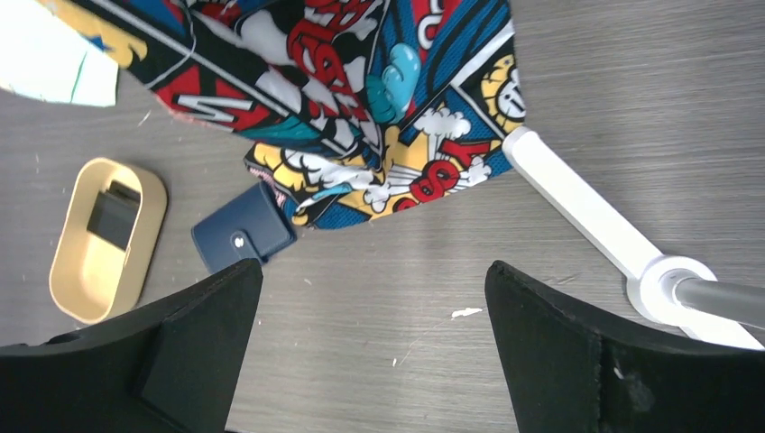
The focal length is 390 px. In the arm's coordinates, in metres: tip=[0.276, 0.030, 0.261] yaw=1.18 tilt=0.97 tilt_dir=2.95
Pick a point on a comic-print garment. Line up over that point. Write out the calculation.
Comic-print garment: pixel (364, 86)
Where the gripper would land: (440, 255)
Offset right in the picture ≈ -0.058 m
Offset up in the picture ≈ 0.150 m
Picture right, in the arm's axes = (cos(yaw), sin(yaw)) = (cos(1.18), sin(1.18)) = (0.381, 0.925)
Picture up, in the arm's axes = (-sin(yaw), cos(yaw)) = (-0.925, 0.381)
Move = offset right · picture right + offset up · picture up = -0.058 · (0.381, 0.925) + 0.150 · (-0.925, 0.381) = (-0.161, 0.003) m
Target = tip + move = (0.276, 0.030) + (-0.161, 0.003) = (0.115, 0.033) m
Distance to move = √((-0.161)² + 0.003²) = 0.161 m
Already lined up (within 0.02 m)? 0.161 ≥ 0.02, so no
